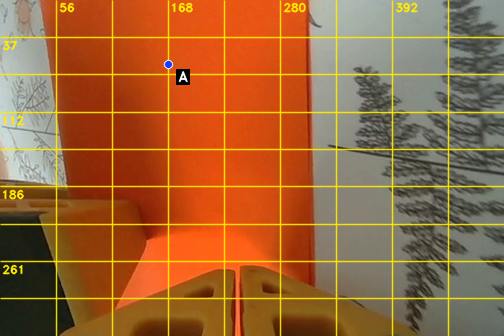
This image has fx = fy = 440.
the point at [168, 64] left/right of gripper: left
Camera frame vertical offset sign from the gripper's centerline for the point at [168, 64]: up
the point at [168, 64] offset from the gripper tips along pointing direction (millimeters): 42
